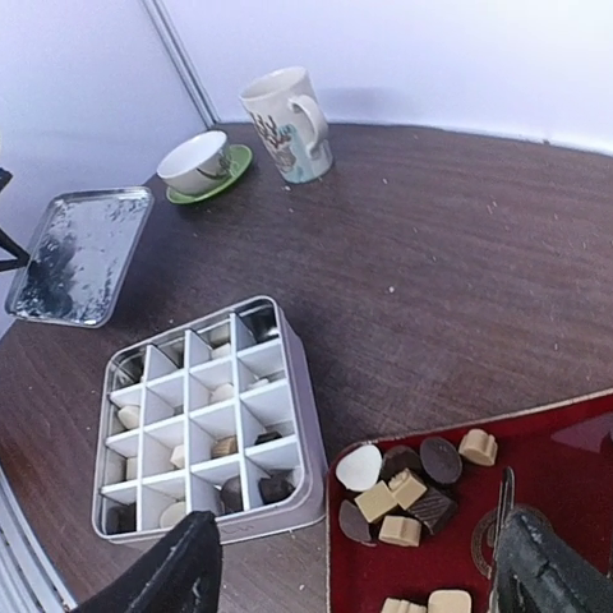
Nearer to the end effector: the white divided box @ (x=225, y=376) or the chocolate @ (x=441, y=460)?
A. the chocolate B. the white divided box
A
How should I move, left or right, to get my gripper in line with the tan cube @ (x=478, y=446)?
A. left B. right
B
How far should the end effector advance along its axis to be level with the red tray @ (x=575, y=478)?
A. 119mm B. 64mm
A
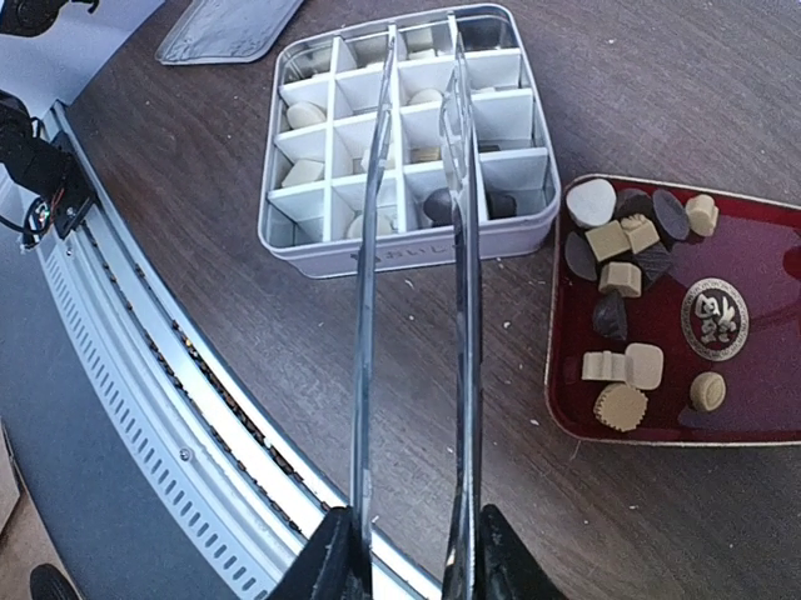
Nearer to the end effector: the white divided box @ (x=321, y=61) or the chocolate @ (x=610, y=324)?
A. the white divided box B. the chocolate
B
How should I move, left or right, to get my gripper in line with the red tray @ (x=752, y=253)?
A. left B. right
B
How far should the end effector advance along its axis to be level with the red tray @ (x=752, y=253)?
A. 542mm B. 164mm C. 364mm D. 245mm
B
